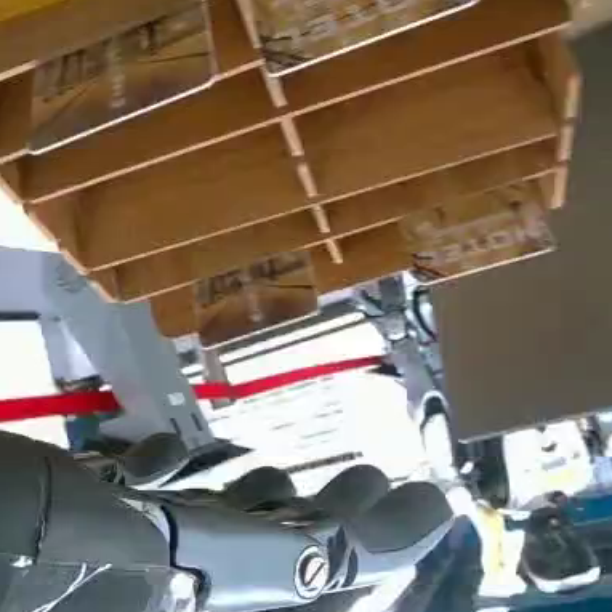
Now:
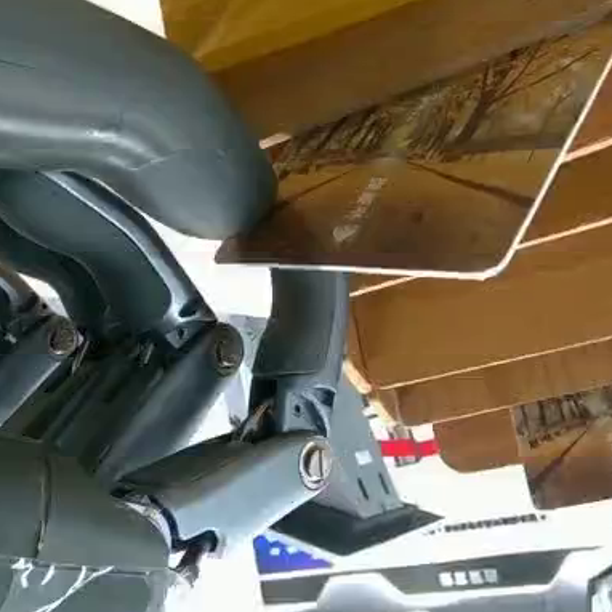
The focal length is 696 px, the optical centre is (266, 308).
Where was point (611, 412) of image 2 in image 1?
[253, 281]
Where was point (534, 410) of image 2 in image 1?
[207, 284]
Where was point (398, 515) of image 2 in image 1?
[213, 448]
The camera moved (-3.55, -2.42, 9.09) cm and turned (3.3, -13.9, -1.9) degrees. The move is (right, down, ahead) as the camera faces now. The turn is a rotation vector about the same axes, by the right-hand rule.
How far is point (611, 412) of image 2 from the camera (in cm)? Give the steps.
Same point in image 1: (253, 281)
Lens distortion: small
Without the rotation = (253, 281) rotated by (-3.3, 13.9, 1.9) degrees = (425, 324)
Disparity in x = 425 - 611 = -186 px
Pixels from centre = 425 - 266 = 159 px
Depth = (focal length * move right - pixels from centre * move ahead) / disparity = (696 * (-3.55) - 159 * 9.09) / (-186) = (-2470.8 - 1445.31) / (-186) = -3916.11 / (-186) = 21.1 cm
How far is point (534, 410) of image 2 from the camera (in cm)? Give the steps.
Same point in image 1: (207, 284)
Lens distortion: small
Without the rotation = (207, 284) rotated by (-3.3, 13.9, 1.9) degrees = (377, 325)
Disparity in x = 377 - 534 = -157 px
Pixels from centre = 377 - 266 = 111 px
Depth = (focal length * move right - pixels from centre * move ahead) / disparity = (696 * (-3.55) - 111 * 9.09) / (-157) = (-2470.8 - 1008.99) / (-157) = -3479.79 / (-157) = 22.2 cm
